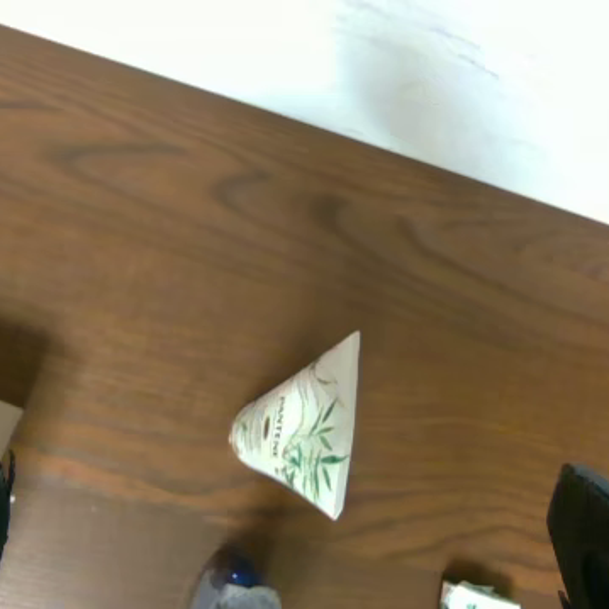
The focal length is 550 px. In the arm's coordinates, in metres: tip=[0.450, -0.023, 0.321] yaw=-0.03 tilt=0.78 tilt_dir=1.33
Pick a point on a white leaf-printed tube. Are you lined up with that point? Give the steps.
White leaf-printed tube: at (290, 438)
Spot straight below the gripper: (184, 492)
Gap right in the picture: about 0.041 m
Gap up in the picture: about 0.026 m
Picture right, in the arm's axes = (cos(yaw), sin(yaw)) = (cos(-0.03), sin(-0.03)) = (1.000, -0.030)
Picture up, in the arm's axes = (-sin(yaw), cos(yaw)) = (0.030, 1.000)
Move = gap right * picture right + gap up * picture up = 0.041 * (1.000, -0.030) + 0.026 * (0.030, 1.000) = (0.042, 0.025) m
Goal = tip + move = (0.450, -0.023) + (0.042, 0.025) = (0.492, 0.002) m
Length of the move = sqrt(0.042^2 + 0.025^2) = 0.049 m
Lined up (within 0.02 m)? 0.049 >= 0.02, so no
